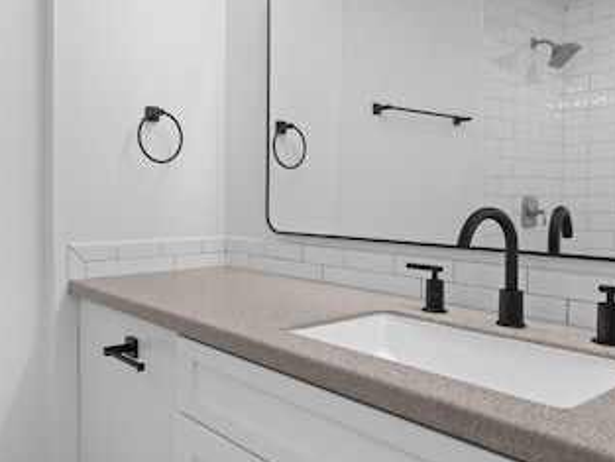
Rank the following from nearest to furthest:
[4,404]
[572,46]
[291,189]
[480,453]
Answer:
1. [480,453]
2. [572,46]
3. [4,404]
4. [291,189]

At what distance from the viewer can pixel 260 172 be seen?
6.30 ft

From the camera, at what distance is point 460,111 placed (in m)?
1.46

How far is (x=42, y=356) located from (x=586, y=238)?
141 cm

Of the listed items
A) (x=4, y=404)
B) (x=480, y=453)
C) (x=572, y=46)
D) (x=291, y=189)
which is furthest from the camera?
(x=291, y=189)

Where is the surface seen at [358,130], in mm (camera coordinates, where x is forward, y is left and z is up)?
(1680, -133, 289)

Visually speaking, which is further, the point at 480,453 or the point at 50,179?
the point at 50,179

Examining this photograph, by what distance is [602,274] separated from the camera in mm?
1273

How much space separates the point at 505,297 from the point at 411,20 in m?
0.75

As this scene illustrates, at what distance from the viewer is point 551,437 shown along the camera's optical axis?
0.70 metres

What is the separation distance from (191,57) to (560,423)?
5.18ft

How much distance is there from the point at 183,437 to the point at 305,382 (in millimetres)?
396

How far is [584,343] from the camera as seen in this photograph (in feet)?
3.80

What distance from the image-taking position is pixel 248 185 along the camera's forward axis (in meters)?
1.96

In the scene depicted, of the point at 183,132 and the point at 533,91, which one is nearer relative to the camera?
the point at 533,91

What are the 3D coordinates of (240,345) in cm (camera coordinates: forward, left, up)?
(105, 13, -20)

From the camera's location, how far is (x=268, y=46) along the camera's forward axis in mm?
1863

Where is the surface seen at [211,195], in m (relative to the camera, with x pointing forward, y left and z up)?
(2.00, 0.35, 0.13)

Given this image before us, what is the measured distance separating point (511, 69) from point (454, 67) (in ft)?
0.47

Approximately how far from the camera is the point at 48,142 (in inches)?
61.3

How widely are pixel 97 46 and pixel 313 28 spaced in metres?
0.66

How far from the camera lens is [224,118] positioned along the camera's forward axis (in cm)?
203

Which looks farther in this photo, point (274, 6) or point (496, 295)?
point (274, 6)
